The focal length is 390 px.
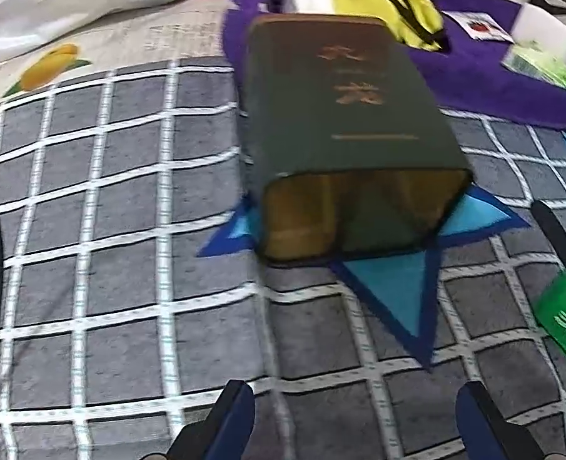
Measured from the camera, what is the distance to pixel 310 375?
0.141 metres

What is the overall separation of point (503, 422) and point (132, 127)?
0.227 m

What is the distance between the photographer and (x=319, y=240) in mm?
158

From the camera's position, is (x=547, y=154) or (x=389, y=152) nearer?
(x=389, y=152)

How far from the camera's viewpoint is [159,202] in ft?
0.607

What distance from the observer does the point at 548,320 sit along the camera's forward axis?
14.8cm

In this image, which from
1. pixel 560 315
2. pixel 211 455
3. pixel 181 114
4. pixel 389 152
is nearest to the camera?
pixel 211 455

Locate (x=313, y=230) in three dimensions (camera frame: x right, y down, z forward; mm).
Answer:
(12, 0, 151)

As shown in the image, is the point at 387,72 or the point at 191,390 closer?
the point at 191,390

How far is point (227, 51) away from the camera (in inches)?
8.38

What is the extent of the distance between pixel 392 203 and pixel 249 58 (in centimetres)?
9.6

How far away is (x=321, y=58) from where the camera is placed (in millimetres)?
157

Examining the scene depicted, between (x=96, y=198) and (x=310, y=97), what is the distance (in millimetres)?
123

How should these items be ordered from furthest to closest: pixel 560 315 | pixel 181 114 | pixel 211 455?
pixel 181 114
pixel 560 315
pixel 211 455

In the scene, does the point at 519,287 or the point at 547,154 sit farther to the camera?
the point at 547,154

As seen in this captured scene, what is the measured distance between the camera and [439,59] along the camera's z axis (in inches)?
8.39

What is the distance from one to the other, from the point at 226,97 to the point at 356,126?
0.119m

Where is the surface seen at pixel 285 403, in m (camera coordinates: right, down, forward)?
(-0.001, 0.063, 0.131)

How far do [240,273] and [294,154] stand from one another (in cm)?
5.9

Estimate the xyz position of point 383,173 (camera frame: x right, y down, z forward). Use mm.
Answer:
(33, -19, 125)

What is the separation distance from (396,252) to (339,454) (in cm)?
9.6

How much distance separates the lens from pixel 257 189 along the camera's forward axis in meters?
0.135

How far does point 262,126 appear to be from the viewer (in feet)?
0.445
